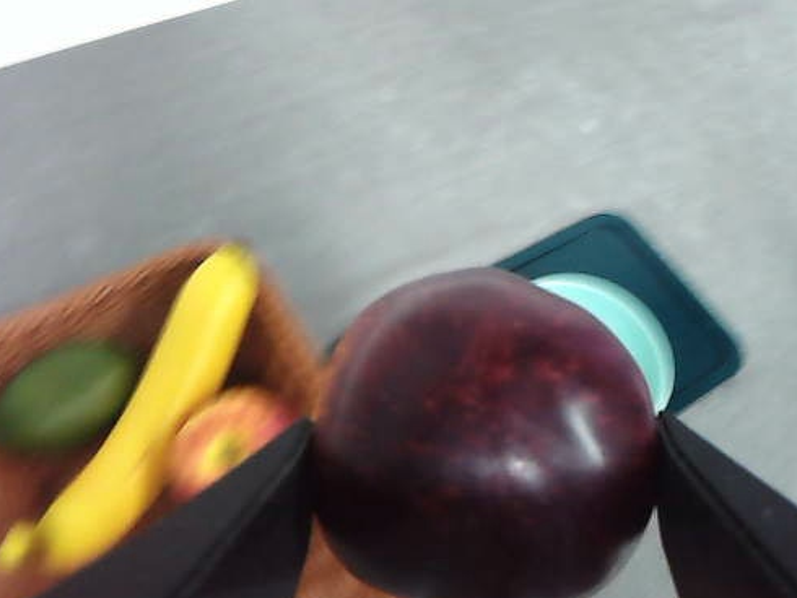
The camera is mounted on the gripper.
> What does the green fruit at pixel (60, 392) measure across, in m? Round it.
Something like 0.05 m.
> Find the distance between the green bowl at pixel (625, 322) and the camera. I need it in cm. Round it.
I'd estimate 49 cm.
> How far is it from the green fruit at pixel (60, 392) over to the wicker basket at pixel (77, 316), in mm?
Looks like 47 mm.
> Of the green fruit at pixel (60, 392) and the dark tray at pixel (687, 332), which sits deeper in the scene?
the dark tray
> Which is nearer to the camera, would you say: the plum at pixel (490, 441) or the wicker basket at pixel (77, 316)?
Should be the plum.
